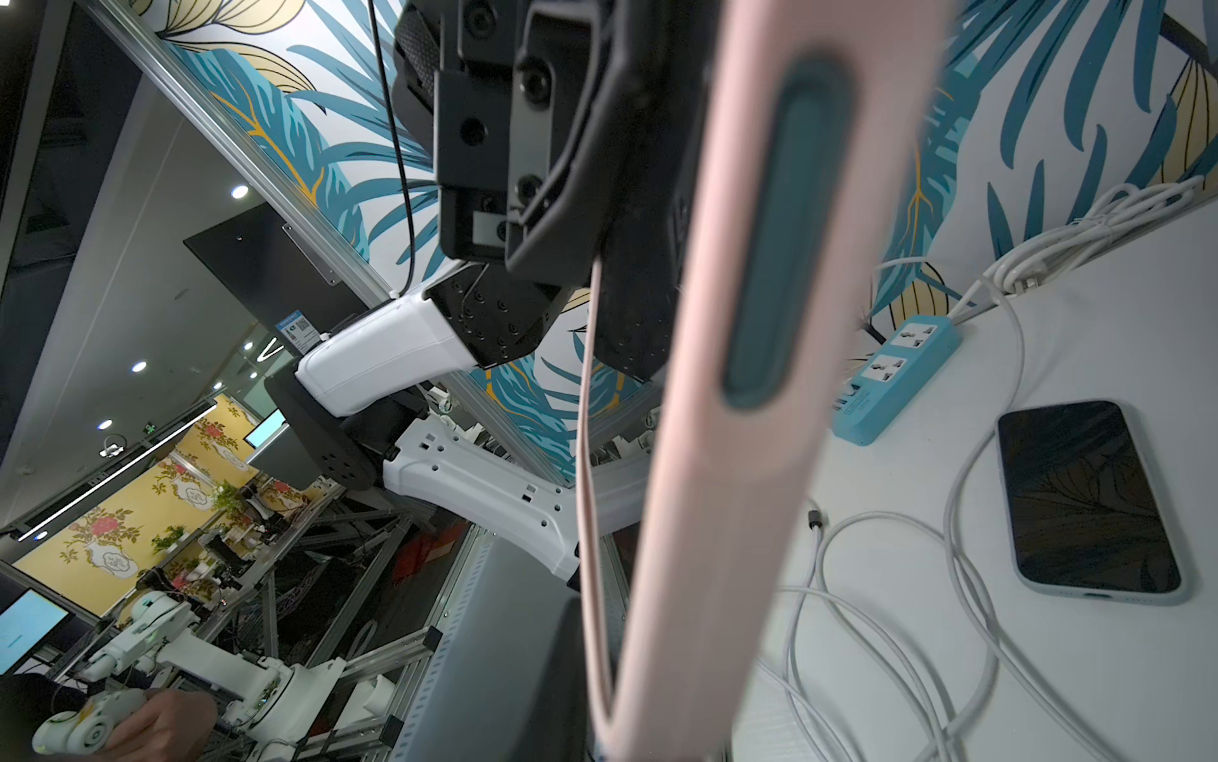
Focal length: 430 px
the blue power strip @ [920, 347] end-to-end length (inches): 7
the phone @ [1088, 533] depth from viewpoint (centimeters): 29
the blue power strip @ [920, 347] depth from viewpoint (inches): 18
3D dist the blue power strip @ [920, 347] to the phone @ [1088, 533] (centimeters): 22
